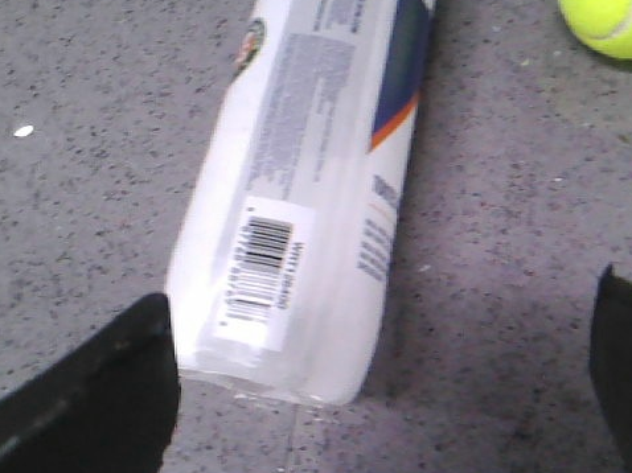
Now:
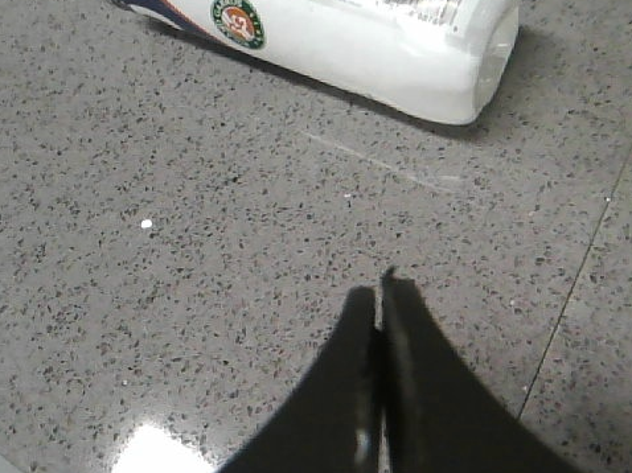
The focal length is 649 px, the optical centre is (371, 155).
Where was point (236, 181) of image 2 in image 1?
out of view
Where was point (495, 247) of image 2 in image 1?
hidden
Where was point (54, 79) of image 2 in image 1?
out of view
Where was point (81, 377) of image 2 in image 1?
out of view
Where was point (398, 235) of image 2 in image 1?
hidden
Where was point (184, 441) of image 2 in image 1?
out of view
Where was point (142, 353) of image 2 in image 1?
out of view
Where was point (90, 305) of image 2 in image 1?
out of view
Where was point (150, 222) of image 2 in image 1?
out of view
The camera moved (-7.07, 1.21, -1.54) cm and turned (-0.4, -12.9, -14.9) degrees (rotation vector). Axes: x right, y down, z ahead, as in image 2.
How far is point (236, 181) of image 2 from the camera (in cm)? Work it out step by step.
Same point in image 1: out of view, so can't triangulate
Depth by eye ≈ 32.0 cm
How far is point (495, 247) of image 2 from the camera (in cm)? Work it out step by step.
Same point in image 1: hidden, so can't triangulate
Depth by eye ≈ 28.7 cm
